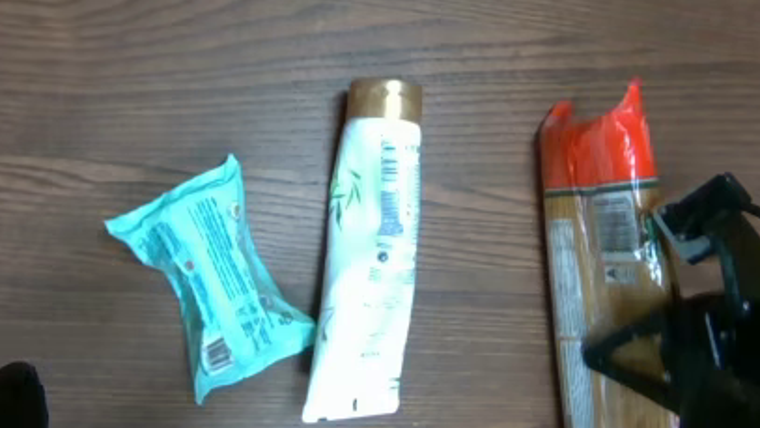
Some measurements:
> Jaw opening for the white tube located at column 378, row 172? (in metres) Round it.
My estimate is 0.05 m.
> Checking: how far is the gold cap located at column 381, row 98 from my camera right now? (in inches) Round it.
It's roughly 15 in from the lens.
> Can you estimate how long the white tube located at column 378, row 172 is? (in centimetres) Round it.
About 21 cm.
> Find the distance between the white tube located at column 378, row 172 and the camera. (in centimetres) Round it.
Estimated at 37 cm.
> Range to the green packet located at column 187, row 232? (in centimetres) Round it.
35 cm or so.
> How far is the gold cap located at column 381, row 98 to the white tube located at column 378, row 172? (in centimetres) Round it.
Somewhere around 5 cm.
